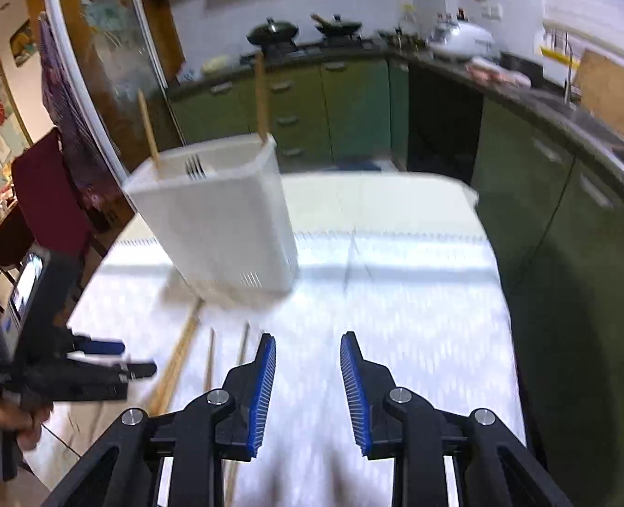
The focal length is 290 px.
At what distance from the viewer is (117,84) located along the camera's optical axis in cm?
86.4

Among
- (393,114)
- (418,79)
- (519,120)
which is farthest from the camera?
(393,114)

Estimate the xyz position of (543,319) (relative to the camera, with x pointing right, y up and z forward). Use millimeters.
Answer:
(672, -172, 601)

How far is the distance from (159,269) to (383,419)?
0.382 m

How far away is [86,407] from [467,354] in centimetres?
43.0

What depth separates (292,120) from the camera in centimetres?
158.8

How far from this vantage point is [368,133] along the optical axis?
1.703 meters

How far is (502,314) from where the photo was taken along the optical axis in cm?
24.5

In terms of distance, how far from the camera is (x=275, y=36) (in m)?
1.306

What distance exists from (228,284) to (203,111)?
1.540 metres

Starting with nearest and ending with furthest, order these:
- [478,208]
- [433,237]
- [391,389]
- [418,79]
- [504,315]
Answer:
[391,389] < [504,315] < [433,237] < [478,208] < [418,79]

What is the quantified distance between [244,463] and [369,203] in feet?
1.157

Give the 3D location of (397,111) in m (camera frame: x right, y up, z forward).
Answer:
(0.505, 0.844, 1.472)

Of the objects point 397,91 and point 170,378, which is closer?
point 170,378

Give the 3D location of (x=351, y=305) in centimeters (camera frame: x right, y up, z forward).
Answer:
(4.0, -5.3, 28.4)

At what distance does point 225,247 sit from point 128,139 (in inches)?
44.70

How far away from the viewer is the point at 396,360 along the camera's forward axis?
0.236 meters

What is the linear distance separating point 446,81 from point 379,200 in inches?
34.51

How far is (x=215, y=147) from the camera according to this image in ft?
0.804

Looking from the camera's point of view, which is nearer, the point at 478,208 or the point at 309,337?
the point at 309,337

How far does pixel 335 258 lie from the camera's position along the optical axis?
332 mm

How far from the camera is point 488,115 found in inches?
27.80

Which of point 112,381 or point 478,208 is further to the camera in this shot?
point 478,208
